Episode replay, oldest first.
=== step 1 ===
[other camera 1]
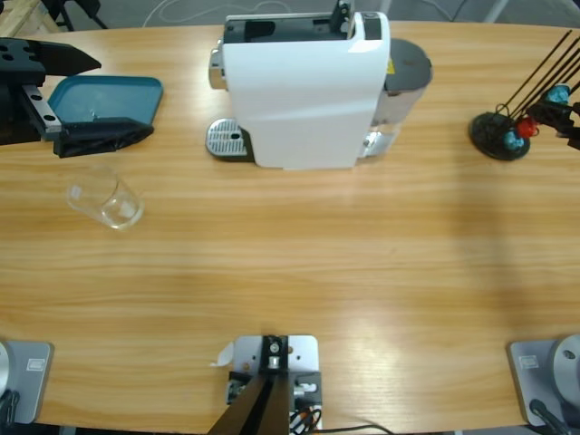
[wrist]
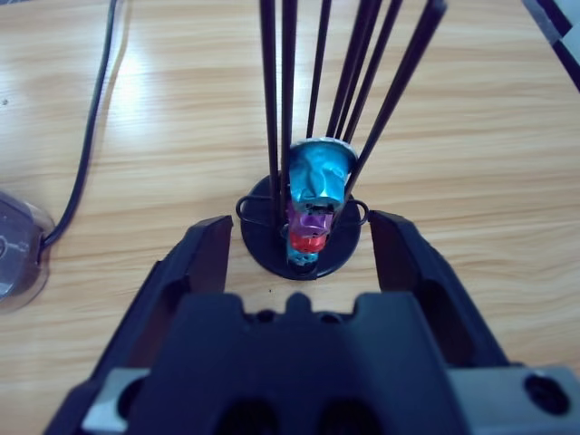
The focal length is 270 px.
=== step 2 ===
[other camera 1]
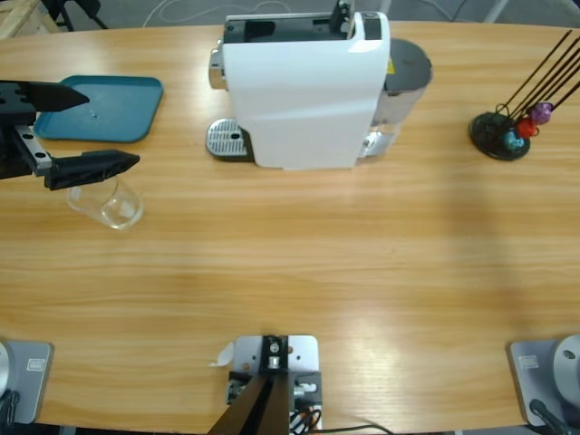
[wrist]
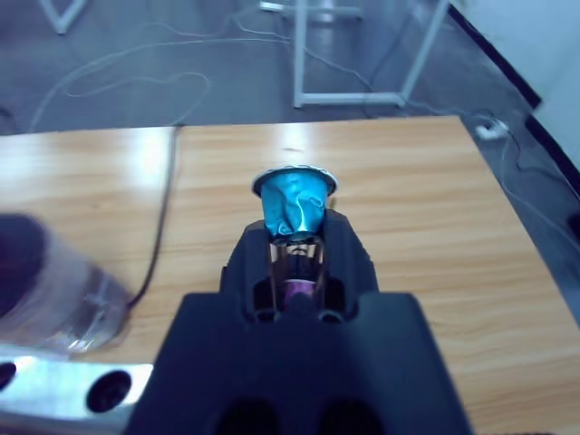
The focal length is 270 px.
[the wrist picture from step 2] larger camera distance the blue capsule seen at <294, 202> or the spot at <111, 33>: the spot at <111, 33>
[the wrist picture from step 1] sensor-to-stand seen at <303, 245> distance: 0.176 metres
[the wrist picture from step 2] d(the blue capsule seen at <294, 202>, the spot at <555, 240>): 1.821 metres
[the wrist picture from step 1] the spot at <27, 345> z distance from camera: 0.202 metres
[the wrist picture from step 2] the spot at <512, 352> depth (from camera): 0.352 metres
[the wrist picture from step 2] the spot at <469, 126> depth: 1.769 metres
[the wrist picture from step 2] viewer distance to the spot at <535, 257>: 0.425 metres
